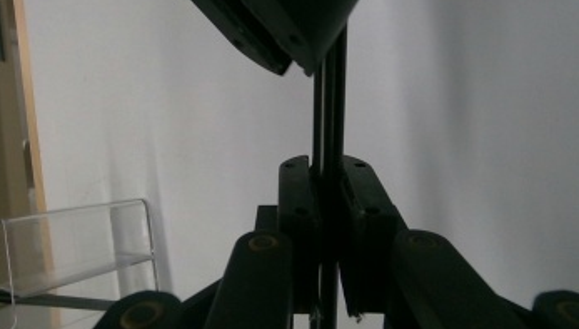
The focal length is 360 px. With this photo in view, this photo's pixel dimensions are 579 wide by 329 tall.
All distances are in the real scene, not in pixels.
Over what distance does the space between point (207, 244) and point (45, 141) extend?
256 mm

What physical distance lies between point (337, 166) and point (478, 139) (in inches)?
2.69

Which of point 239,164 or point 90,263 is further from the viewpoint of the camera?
point 90,263

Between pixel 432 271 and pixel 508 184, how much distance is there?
8.2 centimetres

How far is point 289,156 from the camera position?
180mm

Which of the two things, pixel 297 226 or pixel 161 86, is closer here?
pixel 297 226

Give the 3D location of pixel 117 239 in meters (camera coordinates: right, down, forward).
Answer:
(-0.114, 0.050, 0.239)

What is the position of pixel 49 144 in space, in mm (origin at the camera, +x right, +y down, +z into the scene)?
(-243, -20, 362)

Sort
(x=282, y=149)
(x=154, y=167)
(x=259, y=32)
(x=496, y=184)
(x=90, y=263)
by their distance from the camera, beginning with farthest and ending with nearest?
1. (x=154, y=167)
2. (x=90, y=263)
3. (x=282, y=149)
4. (x=496, y=184)
5. (x=259, y=32)

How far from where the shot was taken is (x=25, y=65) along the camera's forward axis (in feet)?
1.465

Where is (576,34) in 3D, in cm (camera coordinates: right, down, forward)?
(8.7, -3.9, 11.0)

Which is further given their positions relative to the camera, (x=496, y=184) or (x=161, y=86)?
(x=161, y=86)

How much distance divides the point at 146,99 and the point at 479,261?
0.223m

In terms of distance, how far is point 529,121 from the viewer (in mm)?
119

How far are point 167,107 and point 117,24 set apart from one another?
8.8cm

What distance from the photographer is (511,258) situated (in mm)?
125

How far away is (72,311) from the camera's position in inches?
8.34

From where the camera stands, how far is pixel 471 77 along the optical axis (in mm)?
128

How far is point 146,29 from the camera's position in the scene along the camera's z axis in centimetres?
24.5

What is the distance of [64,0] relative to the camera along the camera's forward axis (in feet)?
1.045

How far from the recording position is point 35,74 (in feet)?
1.214

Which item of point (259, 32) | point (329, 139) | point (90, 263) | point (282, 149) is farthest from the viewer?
point (90, 263)

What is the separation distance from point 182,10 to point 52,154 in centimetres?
23.8
